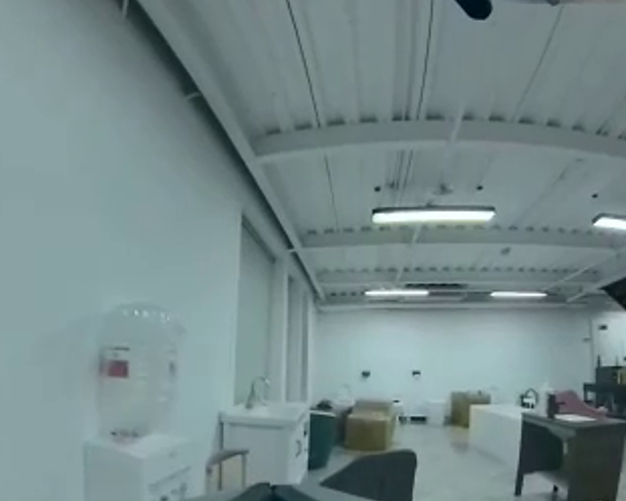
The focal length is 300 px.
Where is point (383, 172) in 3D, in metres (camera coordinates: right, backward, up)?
(0.628, -2.816, 0.710)

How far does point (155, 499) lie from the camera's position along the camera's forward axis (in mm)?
627

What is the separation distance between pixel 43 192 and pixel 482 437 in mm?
4769

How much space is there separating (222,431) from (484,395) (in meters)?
4.424

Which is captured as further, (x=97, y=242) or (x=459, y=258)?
(x=459, y=258)

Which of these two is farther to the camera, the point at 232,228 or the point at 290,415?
the point at 232,228

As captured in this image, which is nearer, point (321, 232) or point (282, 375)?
point (282, 375)

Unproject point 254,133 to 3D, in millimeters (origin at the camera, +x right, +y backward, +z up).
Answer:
(-416, -2310, 894)

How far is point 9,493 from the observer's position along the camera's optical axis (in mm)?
374

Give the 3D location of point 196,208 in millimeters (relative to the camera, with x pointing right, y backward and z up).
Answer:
(-668, -1732, 268)

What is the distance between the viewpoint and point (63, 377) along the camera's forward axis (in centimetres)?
68.2

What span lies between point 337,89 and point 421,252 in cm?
291.1

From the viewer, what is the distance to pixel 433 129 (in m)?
2.154

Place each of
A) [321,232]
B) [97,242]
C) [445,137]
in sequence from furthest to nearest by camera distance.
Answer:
[321,232]
[445,137]
[97,242]

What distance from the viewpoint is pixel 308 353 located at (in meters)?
4.381

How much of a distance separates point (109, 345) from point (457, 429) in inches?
208.60

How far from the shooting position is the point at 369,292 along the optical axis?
4.842 m

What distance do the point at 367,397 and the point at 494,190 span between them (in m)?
3.438

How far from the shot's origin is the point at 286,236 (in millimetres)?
3875

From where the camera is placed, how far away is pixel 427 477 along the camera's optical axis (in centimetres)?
237.7

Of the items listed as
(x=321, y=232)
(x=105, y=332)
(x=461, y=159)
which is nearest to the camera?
(x=105, y=332)

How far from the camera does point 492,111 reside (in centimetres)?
206.6

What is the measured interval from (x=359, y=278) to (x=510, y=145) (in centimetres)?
311.8
